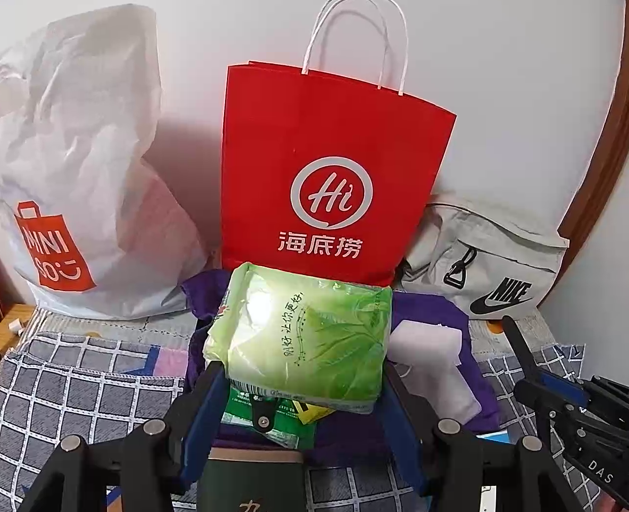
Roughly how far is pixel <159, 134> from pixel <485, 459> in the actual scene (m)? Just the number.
0.434
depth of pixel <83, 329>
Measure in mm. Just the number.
274
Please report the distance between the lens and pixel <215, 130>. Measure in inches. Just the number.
13.9
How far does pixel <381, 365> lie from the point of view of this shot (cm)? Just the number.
10.6
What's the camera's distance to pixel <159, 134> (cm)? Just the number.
33.8
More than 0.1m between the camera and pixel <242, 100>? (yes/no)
Yes
